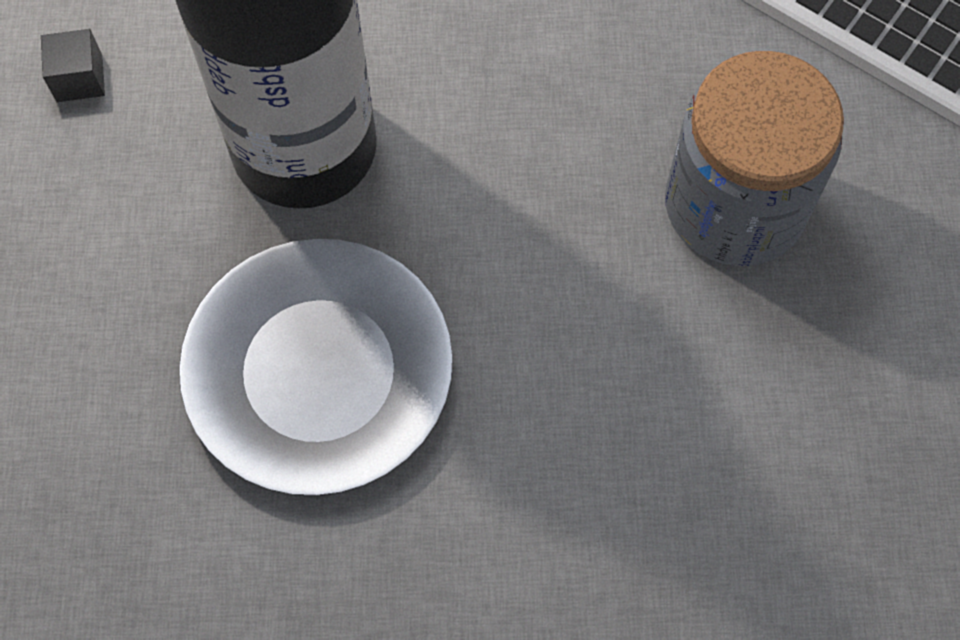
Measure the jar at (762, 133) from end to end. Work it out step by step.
True span ~ 12.5 cm
Endpoints: (702, 255), (799, 59)
Span in pixels = sqrt((799 - 702)**2 + (255 - 59)**2) = 219 px
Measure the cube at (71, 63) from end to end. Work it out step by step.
True span ~ 4.0 cm
Endpoints: (68, 32), (76, 99)
Span in pixels = sqrt((76 - 68)**2 + (99 - 32)**2) = 67 px
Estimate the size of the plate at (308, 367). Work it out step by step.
True span ~ 14.9 cm
Endpoints: (180, 367), (451, 367)
Span in pixels = 451 - 180 = 271 px
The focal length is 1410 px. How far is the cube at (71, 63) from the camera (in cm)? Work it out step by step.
Distance from the camera = focal length * true span / span in pixels = 1410 * 4.0 / 67 = 84.2 cm
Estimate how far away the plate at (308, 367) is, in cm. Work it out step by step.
Distance from the camera = focal length * true span / span in pixels = 1410 * 14.9 / 271 = 77.5 cm
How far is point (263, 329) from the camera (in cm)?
79.5
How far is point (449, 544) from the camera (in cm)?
75.4
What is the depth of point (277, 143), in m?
0.75
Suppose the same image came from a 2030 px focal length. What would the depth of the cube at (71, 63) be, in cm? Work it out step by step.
Distance from the camera = focal length * true span / span in pixels = 2030 * 4.0 / 67 = 121.2 cm
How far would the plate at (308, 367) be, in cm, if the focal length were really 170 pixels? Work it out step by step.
Distance from the camera = focal length * true span / span in pixels = 170 * 14.9 / 271 = 9.3 cm
